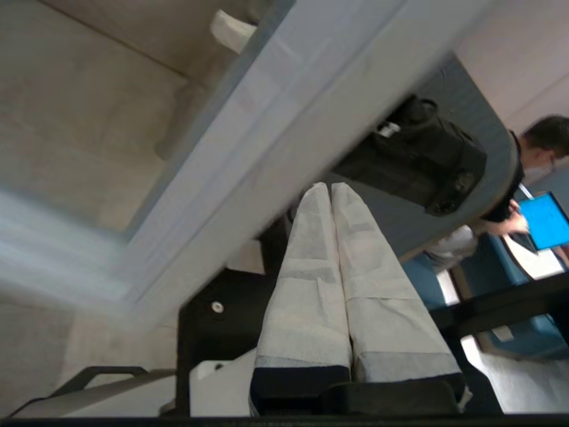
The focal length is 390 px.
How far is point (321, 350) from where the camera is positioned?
7.5 cm

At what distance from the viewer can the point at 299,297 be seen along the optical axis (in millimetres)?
86

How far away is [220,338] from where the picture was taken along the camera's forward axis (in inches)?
16.47

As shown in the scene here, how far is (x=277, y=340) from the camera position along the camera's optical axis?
77 mm

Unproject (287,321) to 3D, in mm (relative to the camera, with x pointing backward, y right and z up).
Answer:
(-80, 1, -23)

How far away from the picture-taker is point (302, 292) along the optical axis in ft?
0.287

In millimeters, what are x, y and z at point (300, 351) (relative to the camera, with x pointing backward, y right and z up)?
(-74, 3, -27)

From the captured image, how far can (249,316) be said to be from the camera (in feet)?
1.476

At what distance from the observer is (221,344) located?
16.37 inches

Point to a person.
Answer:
(546, 149)

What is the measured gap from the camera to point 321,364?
2.86 inches
